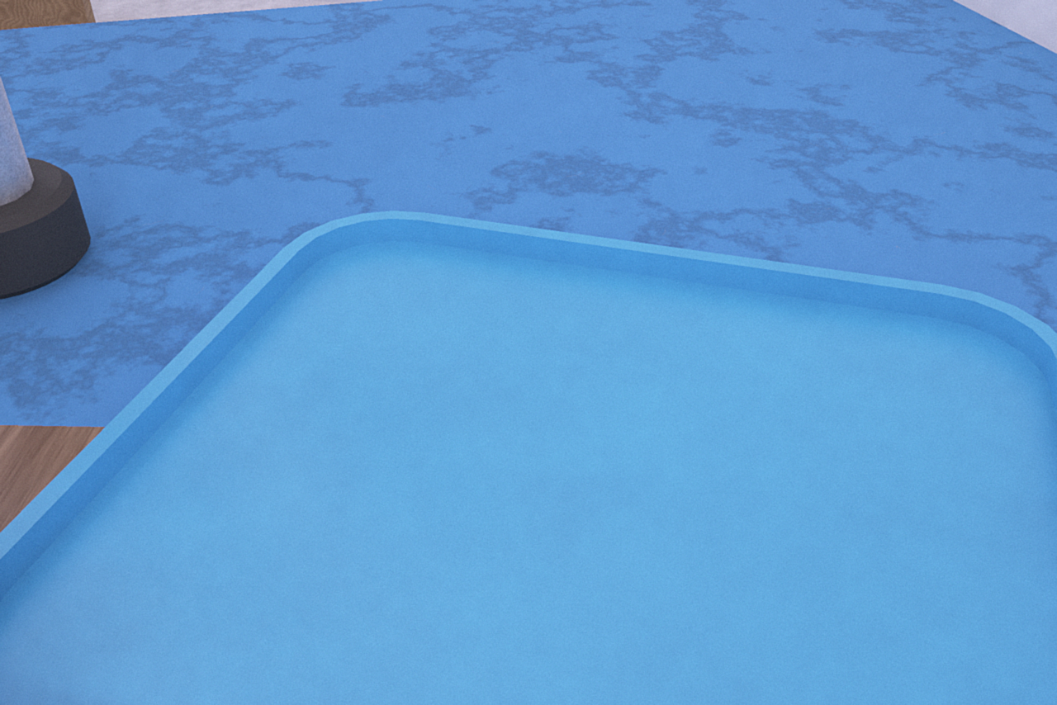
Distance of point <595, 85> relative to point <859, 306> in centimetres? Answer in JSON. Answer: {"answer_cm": 26.6}
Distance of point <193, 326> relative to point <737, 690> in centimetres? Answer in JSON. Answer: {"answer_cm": 25.5}
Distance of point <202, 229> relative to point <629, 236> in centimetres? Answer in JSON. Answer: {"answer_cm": 19.7}
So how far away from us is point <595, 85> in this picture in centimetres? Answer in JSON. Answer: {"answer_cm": 60.7}
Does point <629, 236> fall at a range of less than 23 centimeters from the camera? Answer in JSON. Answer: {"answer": false}
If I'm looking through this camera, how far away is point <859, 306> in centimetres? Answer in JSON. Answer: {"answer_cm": 40.2}
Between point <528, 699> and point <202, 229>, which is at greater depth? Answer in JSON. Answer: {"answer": "point <202, 229>"}
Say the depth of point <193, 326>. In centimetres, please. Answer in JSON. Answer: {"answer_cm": 40.0}
